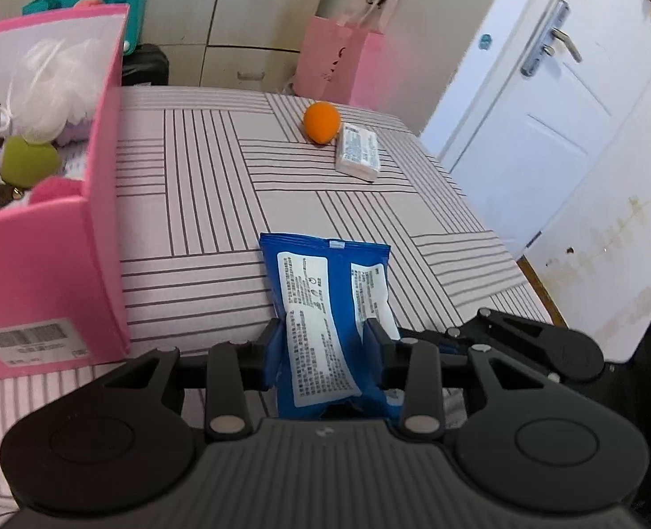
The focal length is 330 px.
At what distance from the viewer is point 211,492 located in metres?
0.043

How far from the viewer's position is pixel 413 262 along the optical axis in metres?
0.272

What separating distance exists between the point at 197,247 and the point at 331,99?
70.6 centimetres

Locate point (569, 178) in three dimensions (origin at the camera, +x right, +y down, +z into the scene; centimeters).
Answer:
(93.5, -31.8, 98.8)

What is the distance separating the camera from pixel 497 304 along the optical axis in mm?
277

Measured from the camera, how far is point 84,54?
14.9cm

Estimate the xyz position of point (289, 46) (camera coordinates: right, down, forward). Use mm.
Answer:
(-122, -754, 971)

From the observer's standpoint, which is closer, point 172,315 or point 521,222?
point 172,315

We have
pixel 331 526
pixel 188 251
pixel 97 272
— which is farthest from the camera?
pixel 188 251

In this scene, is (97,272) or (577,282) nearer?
(97,272)

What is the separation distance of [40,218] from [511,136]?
3.028ft

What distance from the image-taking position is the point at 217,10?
741 millimetres

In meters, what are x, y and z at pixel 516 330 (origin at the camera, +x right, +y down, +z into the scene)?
(0.109, 0.039, 0.165)

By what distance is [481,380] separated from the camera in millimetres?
77

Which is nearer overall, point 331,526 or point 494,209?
point 331,526

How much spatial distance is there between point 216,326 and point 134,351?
50 millimetres

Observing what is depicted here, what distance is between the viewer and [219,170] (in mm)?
265

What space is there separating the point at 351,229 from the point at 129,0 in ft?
2.480

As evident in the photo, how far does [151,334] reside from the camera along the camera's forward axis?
16.3 centimetres

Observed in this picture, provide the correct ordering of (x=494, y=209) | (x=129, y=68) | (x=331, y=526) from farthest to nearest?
(x=494, y=209)
(x=129, y=68)
(x=331, y=526)

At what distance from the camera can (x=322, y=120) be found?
0.326m

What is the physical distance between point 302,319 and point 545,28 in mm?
776

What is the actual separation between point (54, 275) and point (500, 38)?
0.749 metres
